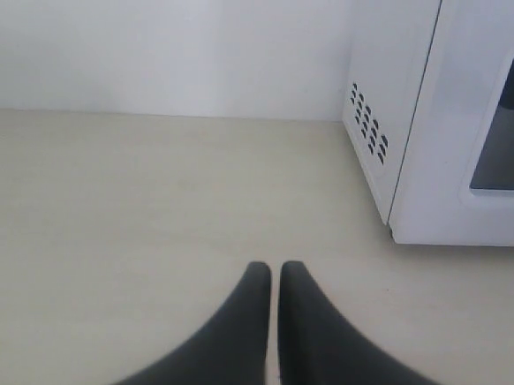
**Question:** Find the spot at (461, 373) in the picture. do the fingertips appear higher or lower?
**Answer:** In the picture, the fingertips appear higher than the spot at (461, 373).

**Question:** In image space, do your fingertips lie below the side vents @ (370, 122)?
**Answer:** Yes.

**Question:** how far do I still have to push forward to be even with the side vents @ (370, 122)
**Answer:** Close to 38.9 centimeters.

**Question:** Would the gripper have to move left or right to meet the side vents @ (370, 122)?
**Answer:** Right, that's it.

